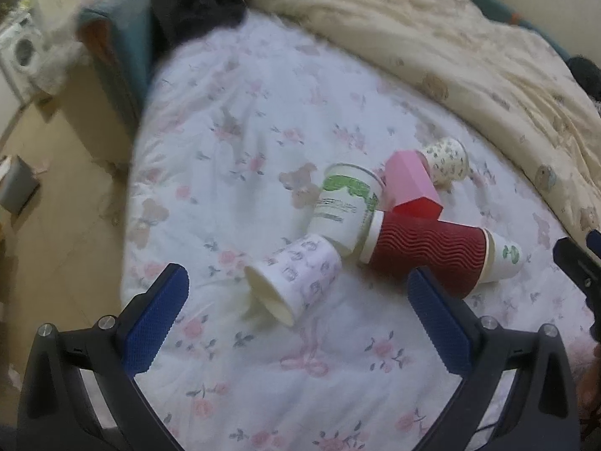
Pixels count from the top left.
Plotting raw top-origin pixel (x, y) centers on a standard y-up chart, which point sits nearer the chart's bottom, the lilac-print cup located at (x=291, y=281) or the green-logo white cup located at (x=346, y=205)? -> the green-logo white cup
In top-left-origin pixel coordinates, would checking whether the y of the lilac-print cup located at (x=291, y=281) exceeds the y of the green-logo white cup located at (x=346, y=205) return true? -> yes
